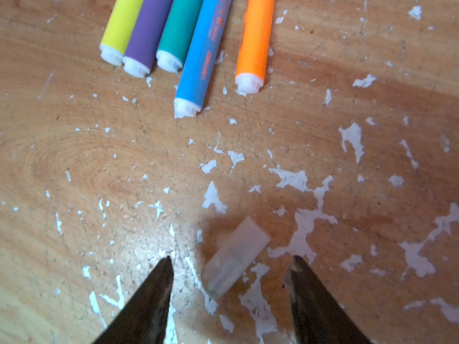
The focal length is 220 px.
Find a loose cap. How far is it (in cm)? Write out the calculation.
Position in the image: (237, 251)
Edge pixels: (205, 290), (259, 226)
Span in pixels = sqrt((259 - 205)**2 + (290 - 226)**2) = 84 px
True span ~ 4.2 cm
Distance = focal length * true span / span in pixels = 220 * 4.2 / 84 = 11.0 cm
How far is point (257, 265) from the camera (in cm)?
11.2
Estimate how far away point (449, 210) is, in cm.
10.4
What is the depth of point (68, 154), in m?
0.13
